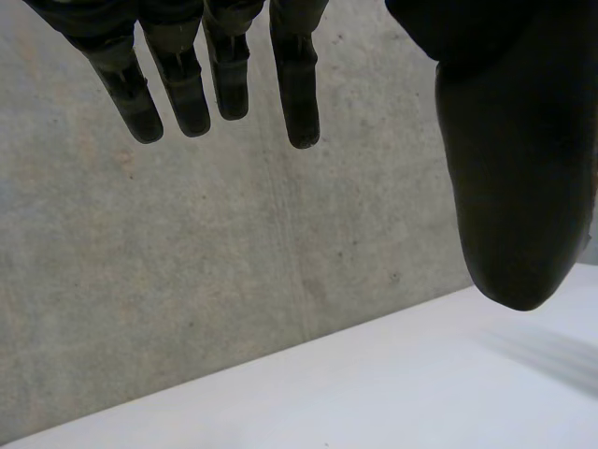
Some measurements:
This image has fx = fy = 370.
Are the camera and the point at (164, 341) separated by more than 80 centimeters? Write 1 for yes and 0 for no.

0

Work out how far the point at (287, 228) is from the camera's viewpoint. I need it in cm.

70.0 centimeters

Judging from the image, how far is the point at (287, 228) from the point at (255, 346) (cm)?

23.0 centimeters

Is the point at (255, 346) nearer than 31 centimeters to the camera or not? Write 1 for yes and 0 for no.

0

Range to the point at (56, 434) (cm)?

56.7 centimeters

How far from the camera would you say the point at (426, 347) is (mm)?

603 millimeters

